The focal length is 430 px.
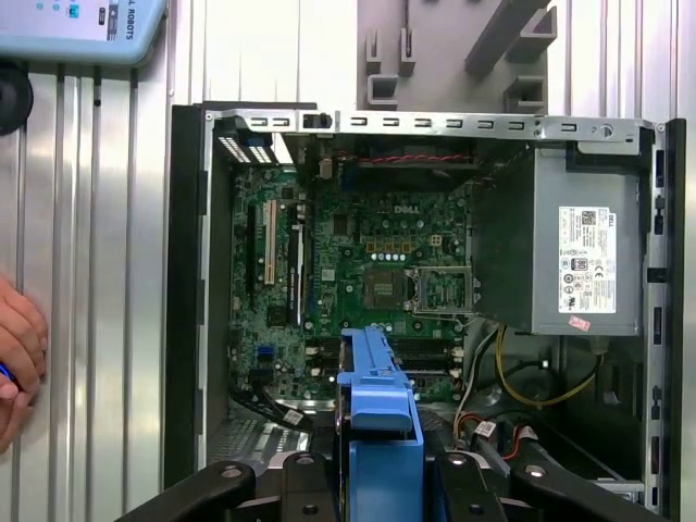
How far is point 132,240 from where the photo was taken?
0.469 m

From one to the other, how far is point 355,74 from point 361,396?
0.424 meters

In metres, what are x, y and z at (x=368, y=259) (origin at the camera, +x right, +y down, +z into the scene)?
(0.024, -0.007, 0.452)

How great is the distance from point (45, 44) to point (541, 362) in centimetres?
61.7

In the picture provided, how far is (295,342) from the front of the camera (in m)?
0.449

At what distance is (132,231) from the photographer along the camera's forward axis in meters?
0.470

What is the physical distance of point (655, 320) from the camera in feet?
0.997

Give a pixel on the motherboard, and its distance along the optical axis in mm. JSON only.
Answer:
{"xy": [359, 273], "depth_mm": 451}

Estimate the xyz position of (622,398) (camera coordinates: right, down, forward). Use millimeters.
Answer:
(203, 97, 313)

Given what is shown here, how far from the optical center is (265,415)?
0.394m

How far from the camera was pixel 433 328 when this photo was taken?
0.451 metres

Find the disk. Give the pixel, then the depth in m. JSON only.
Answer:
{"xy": [380, 418], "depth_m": 0.125}

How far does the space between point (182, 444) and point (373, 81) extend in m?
0.365

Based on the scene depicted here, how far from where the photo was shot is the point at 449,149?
1.020 feet

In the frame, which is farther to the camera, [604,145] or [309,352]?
[309,352]

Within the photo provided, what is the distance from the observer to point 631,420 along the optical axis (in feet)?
1.067

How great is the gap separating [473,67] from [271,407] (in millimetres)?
404

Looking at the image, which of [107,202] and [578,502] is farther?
[107,202]

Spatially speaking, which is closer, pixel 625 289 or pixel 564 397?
pixel 625 289
